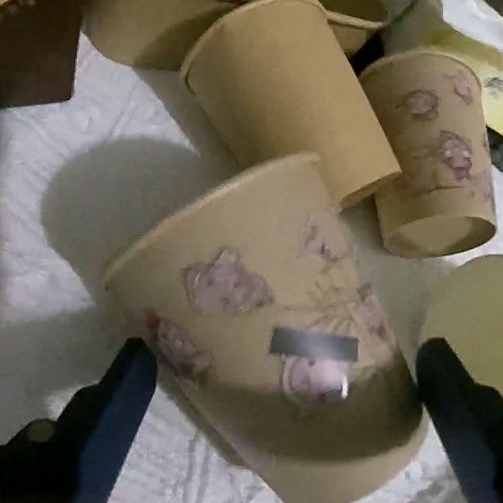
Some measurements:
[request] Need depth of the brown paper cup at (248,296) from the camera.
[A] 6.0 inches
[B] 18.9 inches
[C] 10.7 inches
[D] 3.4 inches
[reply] D
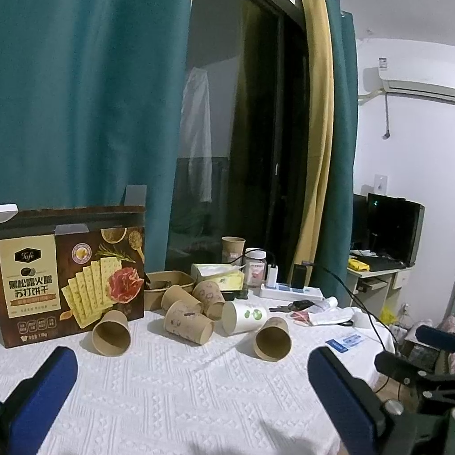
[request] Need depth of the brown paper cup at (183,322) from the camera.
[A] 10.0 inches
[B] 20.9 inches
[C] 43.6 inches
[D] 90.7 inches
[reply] B
